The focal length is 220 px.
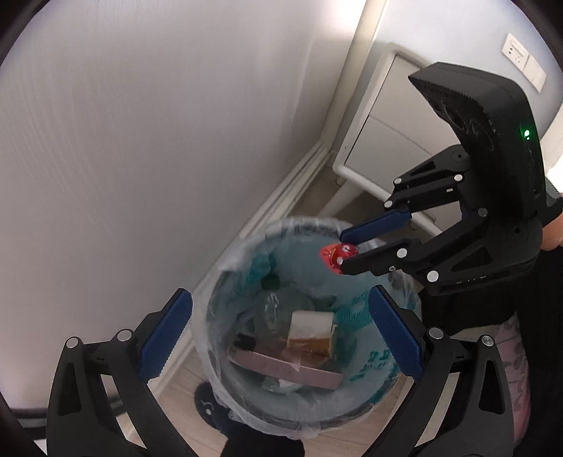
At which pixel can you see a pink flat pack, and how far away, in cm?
(285, 367), 23.6 cm

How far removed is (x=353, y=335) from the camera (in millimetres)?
287

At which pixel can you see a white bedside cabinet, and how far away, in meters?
(390,137), 0.285 meters

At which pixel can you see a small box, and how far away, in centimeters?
[311,334], 30.9 centimeters

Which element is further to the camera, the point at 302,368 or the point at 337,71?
the point at 337,71

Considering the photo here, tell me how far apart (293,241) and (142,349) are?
0.214 metres

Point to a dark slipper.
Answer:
(211, 404)

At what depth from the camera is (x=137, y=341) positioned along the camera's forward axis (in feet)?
0.212

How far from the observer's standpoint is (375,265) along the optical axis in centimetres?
16.2

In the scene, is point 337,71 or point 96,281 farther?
point 337,71

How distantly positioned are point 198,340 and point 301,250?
6.45 inches

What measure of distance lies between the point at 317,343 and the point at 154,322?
290 mm

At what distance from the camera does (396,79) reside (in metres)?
0.213

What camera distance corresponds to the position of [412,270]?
129 mm

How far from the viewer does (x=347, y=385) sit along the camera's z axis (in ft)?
0.723

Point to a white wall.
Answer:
[140, 123]

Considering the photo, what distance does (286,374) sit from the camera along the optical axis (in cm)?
23.4

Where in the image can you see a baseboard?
(281, 197)

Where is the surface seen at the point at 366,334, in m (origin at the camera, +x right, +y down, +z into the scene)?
(0.122, 0.150, 0.264)

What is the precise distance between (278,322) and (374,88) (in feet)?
1.273

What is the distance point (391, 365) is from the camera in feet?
0.645

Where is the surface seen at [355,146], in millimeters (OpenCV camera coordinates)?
(128, -139, 331)

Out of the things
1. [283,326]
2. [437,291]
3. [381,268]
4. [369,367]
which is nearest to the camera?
[437,291]
